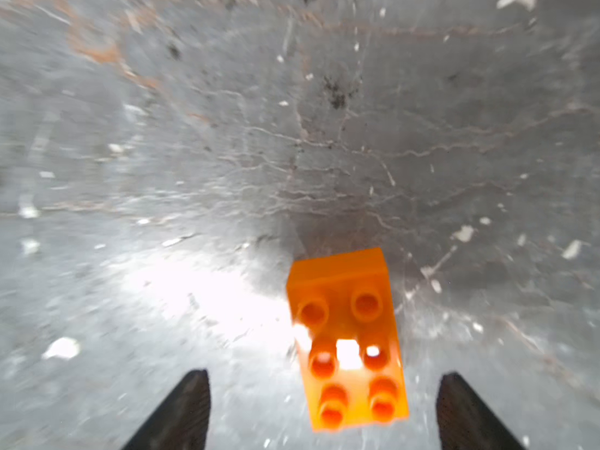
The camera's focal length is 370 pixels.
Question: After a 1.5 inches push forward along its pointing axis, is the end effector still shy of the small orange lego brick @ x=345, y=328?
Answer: no

